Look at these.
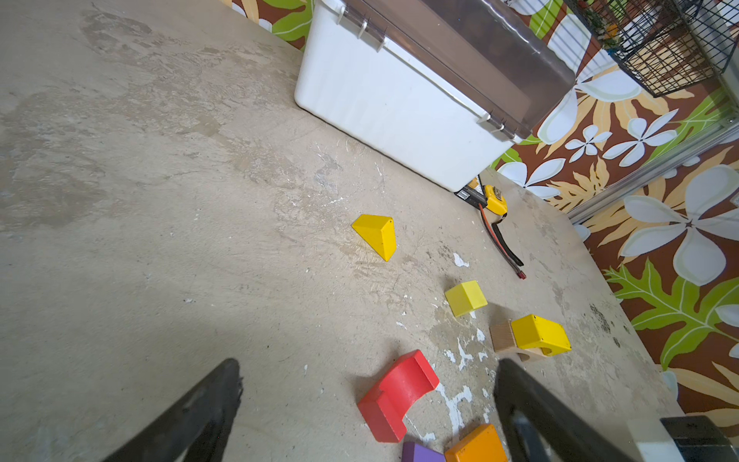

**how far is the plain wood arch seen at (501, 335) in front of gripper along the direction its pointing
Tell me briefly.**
Around 0.164 metres to go.

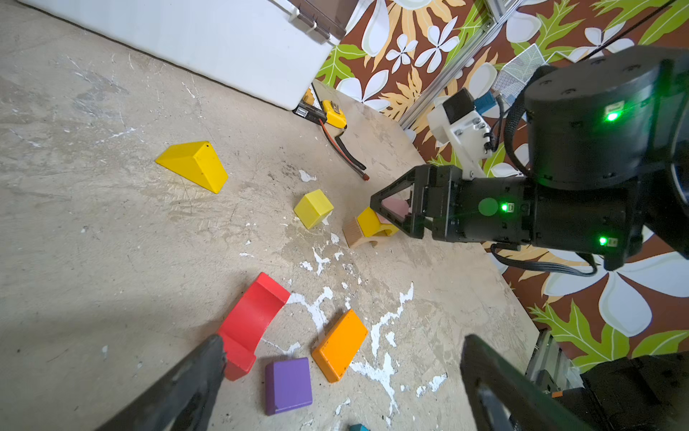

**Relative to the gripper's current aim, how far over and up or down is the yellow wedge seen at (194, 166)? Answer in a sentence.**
Move the gripper 0.134 metres left and 0.024 metres up.

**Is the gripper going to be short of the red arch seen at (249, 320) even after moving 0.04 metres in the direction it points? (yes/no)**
yes

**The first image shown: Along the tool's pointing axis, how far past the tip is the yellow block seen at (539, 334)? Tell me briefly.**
Looks like 0.139 metres.

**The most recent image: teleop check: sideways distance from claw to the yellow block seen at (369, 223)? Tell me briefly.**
Close to 0.036 metres right.

